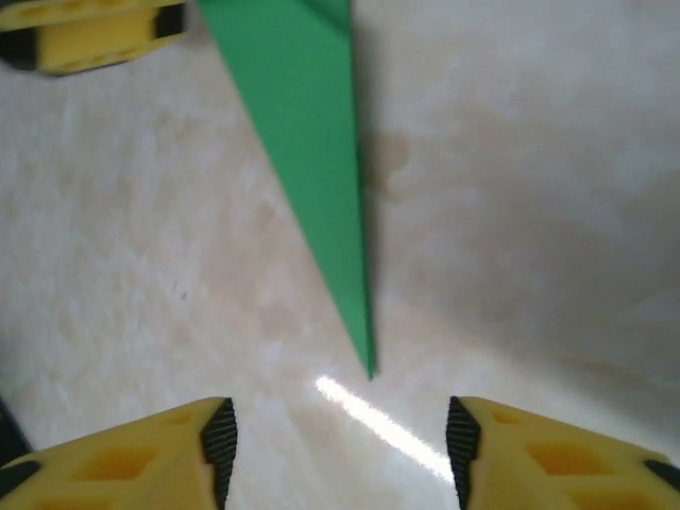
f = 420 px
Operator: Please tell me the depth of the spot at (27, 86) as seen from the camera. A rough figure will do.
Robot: 0.37 metres
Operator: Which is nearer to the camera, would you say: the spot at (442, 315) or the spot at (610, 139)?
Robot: the spot at (610, 139)
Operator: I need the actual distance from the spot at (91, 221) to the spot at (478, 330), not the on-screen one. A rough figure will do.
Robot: 0.27 metres
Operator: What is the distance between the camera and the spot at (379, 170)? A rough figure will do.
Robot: 0.17 metres
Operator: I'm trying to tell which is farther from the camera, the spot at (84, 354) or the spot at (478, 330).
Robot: the spot at (84, 354)
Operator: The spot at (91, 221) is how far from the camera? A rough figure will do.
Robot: 0.29 metres
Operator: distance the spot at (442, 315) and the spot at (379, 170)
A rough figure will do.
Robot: 0.06 metres
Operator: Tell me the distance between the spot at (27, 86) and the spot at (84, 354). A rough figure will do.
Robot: 0.25 metres
